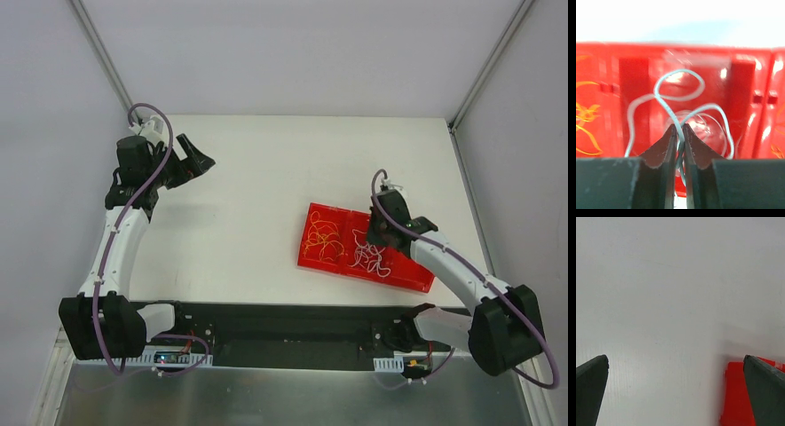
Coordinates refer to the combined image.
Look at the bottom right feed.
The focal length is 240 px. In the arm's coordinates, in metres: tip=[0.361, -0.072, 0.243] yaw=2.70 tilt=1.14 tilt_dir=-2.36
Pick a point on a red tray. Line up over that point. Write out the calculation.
Red tray: pixel (741, 415)
Going straight down, the gripper lands at: (577, 364)
Gap right in the picture ≈ 0.277 m
Gap up in the picture ≈ -0.092 m
Picture right, in the arm's axes = (cos(yaw), sin(yaw)) = (cos(2.70), sin(2.70)) = (-0.904, 0.427)
Picture up, in the arm's axes = (-sin(yaw), cos(yaw)) = (-0.427, -0.904)
Move = gap right × picture right + gap up × picture up = 0.277 × (-0.904, 0.427) + (-0.092) × (-0.427, -0.904) = (-0.211, 0.201) m
Goal = tip + move = (0.361, -0.072) + (-0.211, 0.201) = (0.150, 0.129) m
Distance to move = √((-0.211)² + 0.201²) = 0.291 m
Already lined up (within 0.02 m)? 0.291 ≥ 0.02, so no
